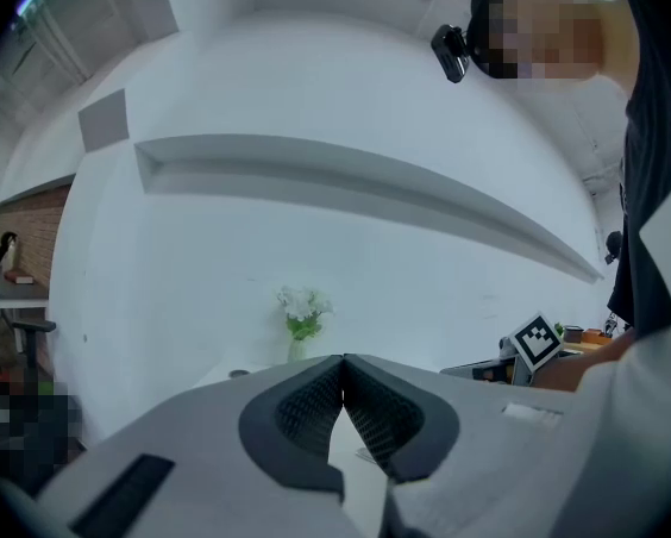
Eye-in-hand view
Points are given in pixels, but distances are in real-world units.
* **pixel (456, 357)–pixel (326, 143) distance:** 102.9 centimeters
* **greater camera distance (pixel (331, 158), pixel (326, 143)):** pixel (331, 158)
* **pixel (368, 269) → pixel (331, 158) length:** 42.7 centimeters
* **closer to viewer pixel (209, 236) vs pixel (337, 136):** pixel (337, 136)
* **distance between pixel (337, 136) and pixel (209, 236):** 56.9 centimeters
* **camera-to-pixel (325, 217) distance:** 64.8 centimeters
